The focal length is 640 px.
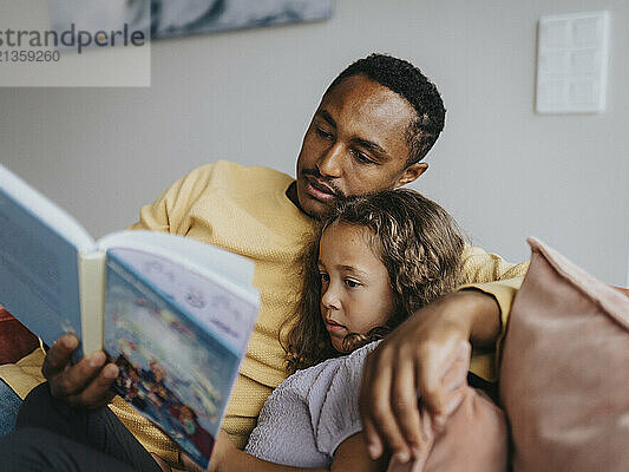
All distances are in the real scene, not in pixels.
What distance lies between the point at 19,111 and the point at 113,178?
830 millimetres

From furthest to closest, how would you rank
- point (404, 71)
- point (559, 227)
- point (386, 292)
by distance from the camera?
1. point (559, 227)
2. point (404, 71)
3. point (386, 292)

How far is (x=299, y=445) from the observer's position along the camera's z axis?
923 mm

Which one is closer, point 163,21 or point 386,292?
point 386,292

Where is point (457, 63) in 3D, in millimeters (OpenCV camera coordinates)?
(403, -488, 1785)

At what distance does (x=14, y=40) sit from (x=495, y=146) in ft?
8.60

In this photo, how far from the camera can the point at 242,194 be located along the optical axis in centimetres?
138

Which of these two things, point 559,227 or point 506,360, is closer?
point 506,360

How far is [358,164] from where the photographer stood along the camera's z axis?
1.23 meters

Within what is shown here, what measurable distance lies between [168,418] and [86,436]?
237 mm

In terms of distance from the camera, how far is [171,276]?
0.65m

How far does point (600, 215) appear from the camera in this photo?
63.5 inches

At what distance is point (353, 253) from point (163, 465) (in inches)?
18.5

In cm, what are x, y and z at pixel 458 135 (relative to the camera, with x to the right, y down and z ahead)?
(41, -29, 181)

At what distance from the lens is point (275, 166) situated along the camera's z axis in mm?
2267

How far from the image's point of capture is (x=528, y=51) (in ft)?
5.44

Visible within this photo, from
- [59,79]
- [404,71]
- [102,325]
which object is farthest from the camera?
[59,79]

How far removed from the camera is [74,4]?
9.41 ft

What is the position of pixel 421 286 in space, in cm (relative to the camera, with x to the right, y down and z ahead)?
(18, 8, 105)

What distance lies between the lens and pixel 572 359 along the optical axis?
25.8 inches

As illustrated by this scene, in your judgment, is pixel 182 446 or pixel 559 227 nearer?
pixel 182 446

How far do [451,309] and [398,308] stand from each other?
13.2 inches

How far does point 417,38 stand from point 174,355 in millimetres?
1434
